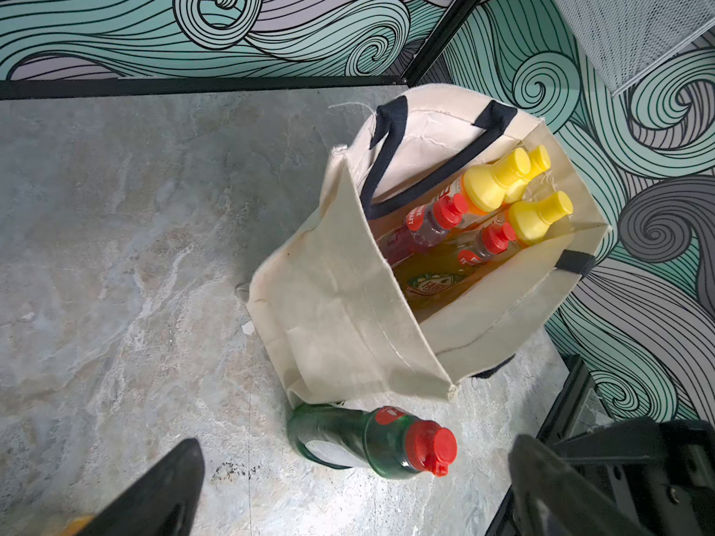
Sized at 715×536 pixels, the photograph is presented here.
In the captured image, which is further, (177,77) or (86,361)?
(177,77)

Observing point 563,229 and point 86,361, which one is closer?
point 86,361

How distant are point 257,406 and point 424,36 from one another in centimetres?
75.2

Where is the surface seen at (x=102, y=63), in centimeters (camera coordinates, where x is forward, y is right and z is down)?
(37.9, -31.3, -23.6)

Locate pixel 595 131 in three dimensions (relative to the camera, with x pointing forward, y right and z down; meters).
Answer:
(0.565, 0.433, -0.232)

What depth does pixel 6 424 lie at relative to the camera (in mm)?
244

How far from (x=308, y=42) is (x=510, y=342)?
544 mm

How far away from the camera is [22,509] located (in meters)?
0.234

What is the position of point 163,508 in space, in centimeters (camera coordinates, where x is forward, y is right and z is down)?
(7.3, -4.7, 5.4)

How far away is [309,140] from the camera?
0.511 m

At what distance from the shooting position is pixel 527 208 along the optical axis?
1.195 feet

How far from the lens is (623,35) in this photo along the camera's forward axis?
454 millimetres

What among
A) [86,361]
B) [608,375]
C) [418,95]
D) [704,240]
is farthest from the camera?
[608,375]

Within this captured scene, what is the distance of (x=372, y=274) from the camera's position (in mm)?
182

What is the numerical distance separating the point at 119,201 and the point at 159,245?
61 mm

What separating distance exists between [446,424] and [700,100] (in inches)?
23.53

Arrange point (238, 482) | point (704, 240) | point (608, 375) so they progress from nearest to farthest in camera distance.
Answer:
point (238, 482) → point (704, 240) → point (608, 375)

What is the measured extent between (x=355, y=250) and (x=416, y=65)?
2.311 feet

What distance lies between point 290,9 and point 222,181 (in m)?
0.267

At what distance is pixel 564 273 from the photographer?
1.023 ft

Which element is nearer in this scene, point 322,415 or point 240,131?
point 322,415

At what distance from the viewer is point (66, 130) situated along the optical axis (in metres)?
0.337

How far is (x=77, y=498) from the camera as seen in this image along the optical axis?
250 mm
